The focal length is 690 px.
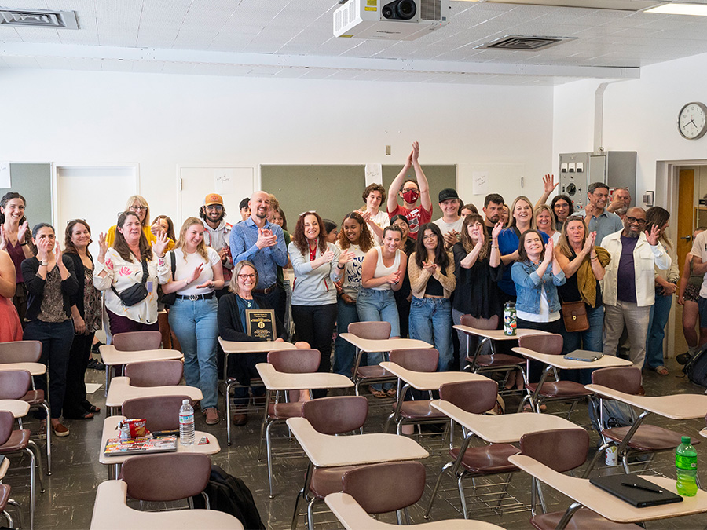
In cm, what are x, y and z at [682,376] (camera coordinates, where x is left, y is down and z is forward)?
(-335, 114, 710)

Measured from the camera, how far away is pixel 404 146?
947 cm

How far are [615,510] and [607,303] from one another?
14.7ft

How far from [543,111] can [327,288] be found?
5594mm

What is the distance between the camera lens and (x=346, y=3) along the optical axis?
4.79 m

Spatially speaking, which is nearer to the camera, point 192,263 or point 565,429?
point 565,429

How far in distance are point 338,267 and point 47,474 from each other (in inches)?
108

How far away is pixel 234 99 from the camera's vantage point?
882cm

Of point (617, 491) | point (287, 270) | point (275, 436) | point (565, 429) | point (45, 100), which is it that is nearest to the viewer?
point (617, 491)

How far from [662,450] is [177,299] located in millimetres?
3686

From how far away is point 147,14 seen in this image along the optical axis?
5.83m

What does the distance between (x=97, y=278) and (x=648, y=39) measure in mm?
5622

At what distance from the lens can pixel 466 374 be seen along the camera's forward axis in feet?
15.0

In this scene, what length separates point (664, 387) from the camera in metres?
6.67

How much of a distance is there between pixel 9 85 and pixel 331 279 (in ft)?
16.0

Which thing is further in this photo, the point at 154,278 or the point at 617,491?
the point at 154,278

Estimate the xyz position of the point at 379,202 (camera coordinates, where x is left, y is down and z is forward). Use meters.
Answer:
(-0.25, -0.60, 6.69)

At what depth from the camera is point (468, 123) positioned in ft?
31.8

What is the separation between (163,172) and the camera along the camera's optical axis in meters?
8.66

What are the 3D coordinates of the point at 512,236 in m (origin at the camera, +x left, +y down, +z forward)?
(-1.46, -0.26, 6.39)

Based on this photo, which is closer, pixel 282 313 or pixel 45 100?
pixel 282 313

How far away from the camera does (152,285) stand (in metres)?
5.54

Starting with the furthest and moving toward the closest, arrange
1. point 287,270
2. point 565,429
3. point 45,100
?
1. point 45,100
2. point 287,270
3. point 565,429
